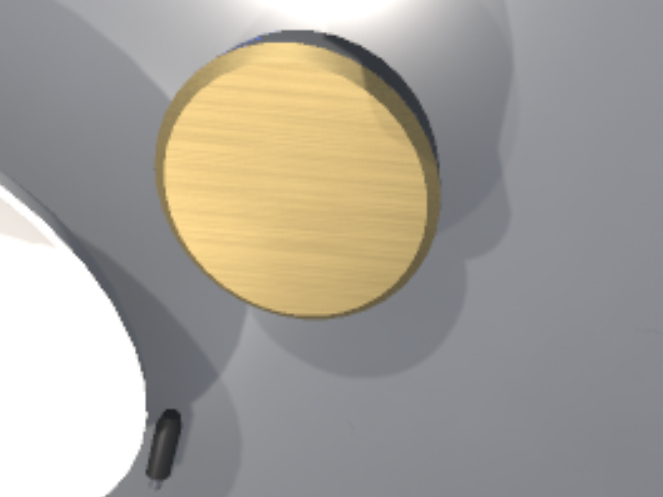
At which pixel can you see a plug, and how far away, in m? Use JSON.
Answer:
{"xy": [164, 448], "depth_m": 0.272}

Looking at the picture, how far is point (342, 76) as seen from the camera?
0.172 meters

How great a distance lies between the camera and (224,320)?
0.826ft

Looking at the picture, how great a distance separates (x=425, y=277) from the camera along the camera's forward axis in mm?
231

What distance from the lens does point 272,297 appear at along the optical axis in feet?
0.667

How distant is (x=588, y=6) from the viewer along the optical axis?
0.187 meters

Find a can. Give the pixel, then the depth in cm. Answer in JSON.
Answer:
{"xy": [300, 174], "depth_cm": 18.5}

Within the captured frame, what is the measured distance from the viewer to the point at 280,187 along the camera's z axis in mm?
187

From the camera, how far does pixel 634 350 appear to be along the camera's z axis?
0.756 feet
